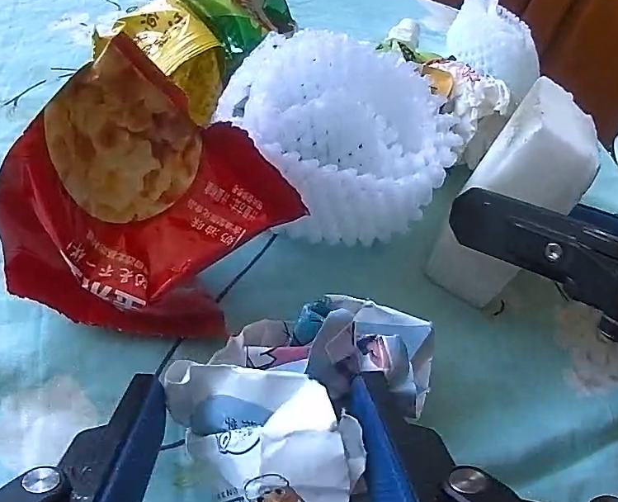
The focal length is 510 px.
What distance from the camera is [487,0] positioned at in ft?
0.992

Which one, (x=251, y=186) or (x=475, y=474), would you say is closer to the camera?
(x=475, y=474)

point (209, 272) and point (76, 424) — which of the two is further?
point (209, 272)

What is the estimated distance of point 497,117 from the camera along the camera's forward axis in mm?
219

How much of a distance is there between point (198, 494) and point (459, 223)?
11.1 cm

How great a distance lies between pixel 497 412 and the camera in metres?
0.163

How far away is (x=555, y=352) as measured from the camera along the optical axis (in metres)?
0.191

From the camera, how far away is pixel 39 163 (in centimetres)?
10.9

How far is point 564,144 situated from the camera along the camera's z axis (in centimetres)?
14.3

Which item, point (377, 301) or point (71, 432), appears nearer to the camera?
point (71, 432)

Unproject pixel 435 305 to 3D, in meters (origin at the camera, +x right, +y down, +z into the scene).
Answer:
(0.048, 0.020, 0.188)

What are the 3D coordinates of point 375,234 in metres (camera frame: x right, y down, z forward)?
(0.022, -0.006, 0.170)

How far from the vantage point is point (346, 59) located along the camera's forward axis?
14.9 centimetres

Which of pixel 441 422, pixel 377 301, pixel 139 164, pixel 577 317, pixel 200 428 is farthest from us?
pixel 577 317

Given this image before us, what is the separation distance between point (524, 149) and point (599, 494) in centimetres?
12.6

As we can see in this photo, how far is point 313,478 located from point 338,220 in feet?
0.273

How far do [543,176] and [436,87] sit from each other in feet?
0.288

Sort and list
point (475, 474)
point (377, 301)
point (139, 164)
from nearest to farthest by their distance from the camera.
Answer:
point (475, 474), point (139, 164), point (377, 301)

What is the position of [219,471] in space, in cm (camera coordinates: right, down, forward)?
(-2.0, 5.1, 10.8)

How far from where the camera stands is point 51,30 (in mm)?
234

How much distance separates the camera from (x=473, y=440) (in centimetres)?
15.3

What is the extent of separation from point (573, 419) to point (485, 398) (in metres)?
0.040

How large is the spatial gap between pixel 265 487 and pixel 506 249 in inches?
3.74
